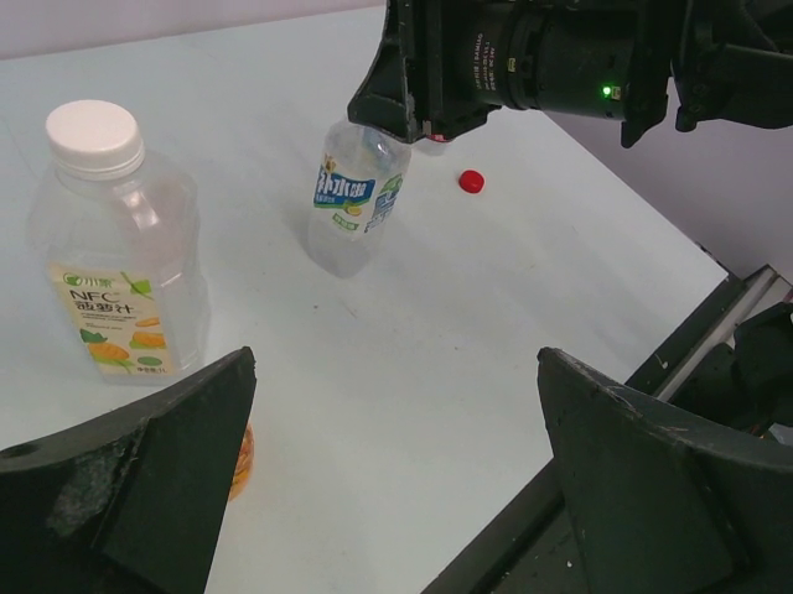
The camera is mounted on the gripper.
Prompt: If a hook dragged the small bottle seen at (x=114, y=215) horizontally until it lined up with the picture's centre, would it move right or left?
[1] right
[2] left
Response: 1

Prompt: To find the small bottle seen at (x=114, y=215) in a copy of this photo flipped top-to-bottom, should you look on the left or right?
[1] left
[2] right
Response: 1

